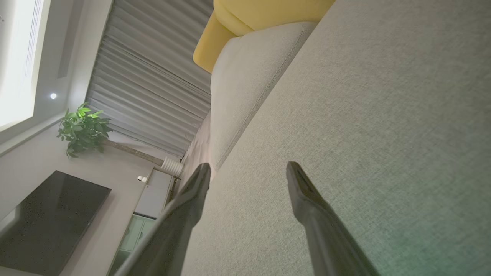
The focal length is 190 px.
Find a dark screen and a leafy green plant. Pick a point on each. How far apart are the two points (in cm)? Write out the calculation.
Dark screen: pixel (46, 218), depth ≈ 192.5 cm
Leafy green plant: pixel (82, 128), depth ≈ 298.1 cm
Offset in the image plane ≈ 121.2 cm
Depth offset = 298.1 - 192.5 = 105.6 cm
Distance = √(offset in the image plane² + depth offset²) = √(121.2² + 105.6²) = 160.8 cm
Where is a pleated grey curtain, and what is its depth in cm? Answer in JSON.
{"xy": [153, 84], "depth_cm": 342.2}
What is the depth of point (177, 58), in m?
3.282
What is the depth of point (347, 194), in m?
0.146
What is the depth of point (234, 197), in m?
0.296
